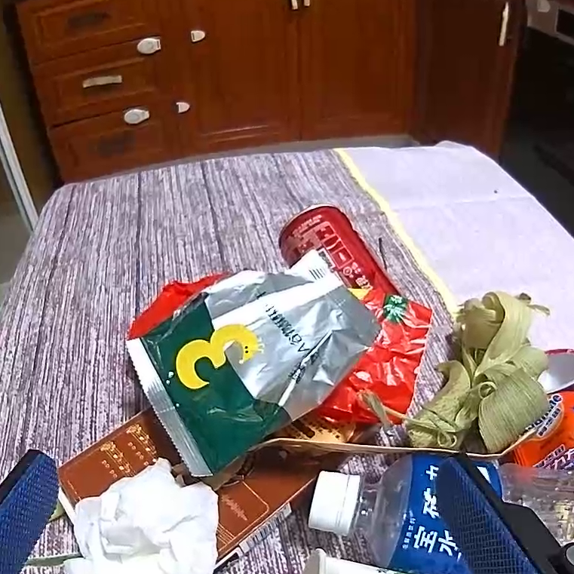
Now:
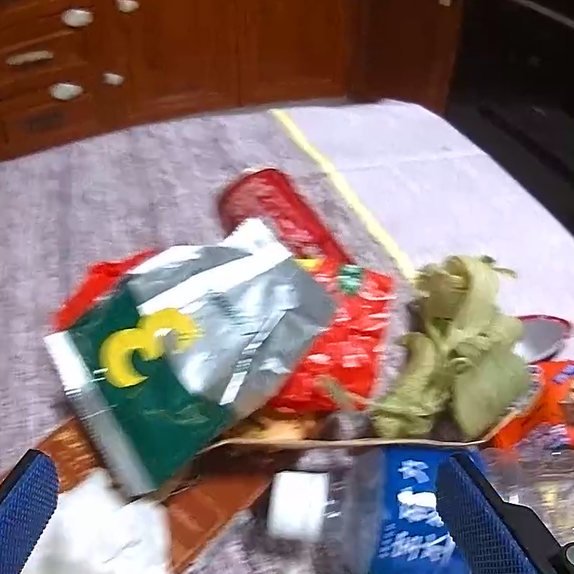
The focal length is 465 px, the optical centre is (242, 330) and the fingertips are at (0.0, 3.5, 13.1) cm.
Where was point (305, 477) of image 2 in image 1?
[342, 478]
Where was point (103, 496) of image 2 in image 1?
[164, 481]
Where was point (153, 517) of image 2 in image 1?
[208, 500]
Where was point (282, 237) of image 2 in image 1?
[336, 268]
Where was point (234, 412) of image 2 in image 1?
[285, 414]
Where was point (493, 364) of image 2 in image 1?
[514, 388]
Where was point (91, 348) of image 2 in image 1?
[162, 355]
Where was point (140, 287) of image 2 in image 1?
[210, 304]
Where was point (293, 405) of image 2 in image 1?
[337, 415]
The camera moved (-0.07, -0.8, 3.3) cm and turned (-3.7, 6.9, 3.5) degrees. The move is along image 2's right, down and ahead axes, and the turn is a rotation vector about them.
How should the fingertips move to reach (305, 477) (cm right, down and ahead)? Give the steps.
Match in image 1: (342, 478)
Lens distortion: small
Without the rotation = (342, 478) rotated by (3.7, -6.9, -3.5) degrees = (291, 439)
Disparity in y = 439 - 477 = -38 px
Pixels from centre = 439 - 330 = 109 px
Depth = (focal length * move down - pixels from centre * move ahead) / disparity = (465 * (-0.8) - 109 * 3.3) / (-38) = (-372 - 359.7) / (-38) = -731.7 / (-38) = 19.3 cm
Right of the camera ≈ 2.7 cm
Down from the camera ≈ 6.4 cm
From the fingertips = (right, down, depth) - fingertips = (2.7, 6.4, 19.3) - (0.0, 3.5, 13.1) = (2.7, 2.9, 6.2) cm
Is that point where the fingertips would close? no
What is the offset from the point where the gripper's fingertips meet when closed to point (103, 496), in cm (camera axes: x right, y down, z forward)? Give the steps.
Match in image 1: (164, 481)
Lens distortion: too large to triangulate
Depth by eye ≈ 17.3 cm
Right of the camera ≈ -5.6 cm
Down from the camera ≈ 6.7 cm
From the fingertips = (right, down, depth) - fingertips = (-5.6, 6.7, 17.3) - (0.0, 3.5, 13.1) = (-5.6, 3.2, 4.2) cm
Is that point where the fingertips would close? no
